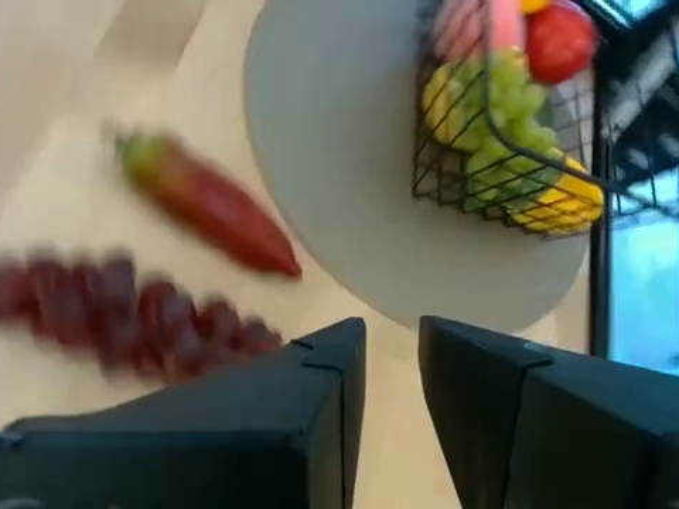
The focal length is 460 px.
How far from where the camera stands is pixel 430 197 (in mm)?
401

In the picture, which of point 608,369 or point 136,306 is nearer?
point 608,369

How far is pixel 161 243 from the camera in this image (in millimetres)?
290

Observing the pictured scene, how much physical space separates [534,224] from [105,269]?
35.9cm

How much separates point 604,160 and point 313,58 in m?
0.350

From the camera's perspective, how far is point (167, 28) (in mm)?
330

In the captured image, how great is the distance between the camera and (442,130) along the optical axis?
1.269 ft

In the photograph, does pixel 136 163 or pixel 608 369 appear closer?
pixel 608 369

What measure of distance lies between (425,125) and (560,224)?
0.153 meters

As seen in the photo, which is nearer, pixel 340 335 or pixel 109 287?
pixel 340 335

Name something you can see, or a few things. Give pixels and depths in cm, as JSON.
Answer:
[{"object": "grapes", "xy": [123, 311], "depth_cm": 23.3}]

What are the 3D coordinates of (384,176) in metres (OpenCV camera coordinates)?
(0.037, -0.066, 0.384)

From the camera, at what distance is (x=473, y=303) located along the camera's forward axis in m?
0.394

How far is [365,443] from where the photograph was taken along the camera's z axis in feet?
1.034

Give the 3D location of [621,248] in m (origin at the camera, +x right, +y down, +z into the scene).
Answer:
(0.352, -0.008, 0.561)

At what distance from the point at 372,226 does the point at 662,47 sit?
432mm

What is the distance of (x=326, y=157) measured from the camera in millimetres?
363

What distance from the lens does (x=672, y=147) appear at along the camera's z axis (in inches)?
24.23
